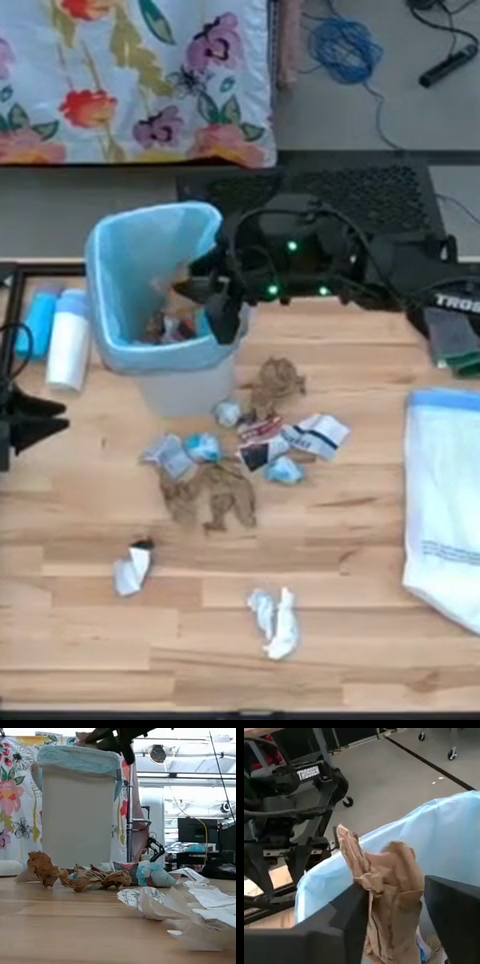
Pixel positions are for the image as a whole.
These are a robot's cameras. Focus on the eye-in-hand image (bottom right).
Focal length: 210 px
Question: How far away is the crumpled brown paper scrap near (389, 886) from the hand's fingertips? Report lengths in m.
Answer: about 0.012 meters

